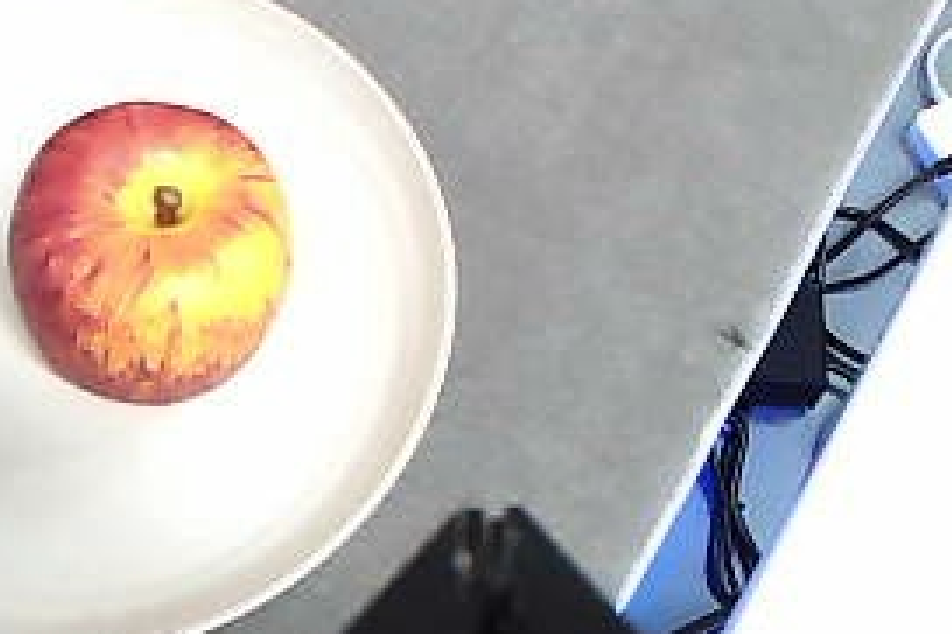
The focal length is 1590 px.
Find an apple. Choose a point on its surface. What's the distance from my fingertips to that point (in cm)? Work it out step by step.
Where the fingertips would meet: pixel (486, 562), depth ≈ 13.3 cm
Apple: pixel (148, 218), depth ≈ 40.6 cm
Forward = object depth − fingertip depth = 40.6 − 13.3 = 27.3 cm
Right of the fingertips ≈ -8.7 cm
Down from the fingertips ≈ -3.3 cm
Straight-line distance = √(forward² + right² + down²) = √(27.3² + (-8.7)² + (-3.3)²) = 28.8 cm
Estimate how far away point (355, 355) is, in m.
0.444
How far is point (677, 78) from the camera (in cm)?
49.5
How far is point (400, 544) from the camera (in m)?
0.424
